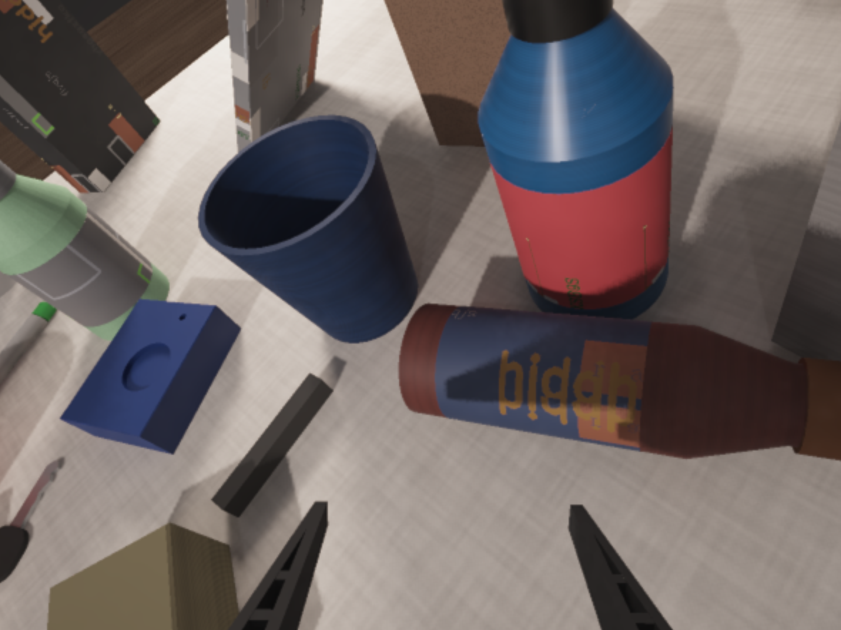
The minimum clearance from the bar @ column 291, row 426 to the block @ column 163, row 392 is 4.6 centimeters.
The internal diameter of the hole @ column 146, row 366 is 2.7 centimeters.
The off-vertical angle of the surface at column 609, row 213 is 0 deg.
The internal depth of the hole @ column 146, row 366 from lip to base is 0.3 centimeters.
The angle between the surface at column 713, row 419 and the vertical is 39 deg.
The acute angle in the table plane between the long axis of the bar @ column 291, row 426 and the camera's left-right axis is 54 deg.
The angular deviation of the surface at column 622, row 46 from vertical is 34 deg.
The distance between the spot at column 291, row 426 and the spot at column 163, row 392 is 6.7 centimeters.
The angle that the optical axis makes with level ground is 50 deg.
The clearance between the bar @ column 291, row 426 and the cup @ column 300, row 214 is 2.1 centimeters.
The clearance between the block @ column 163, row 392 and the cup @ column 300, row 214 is 4.2 centimeters.
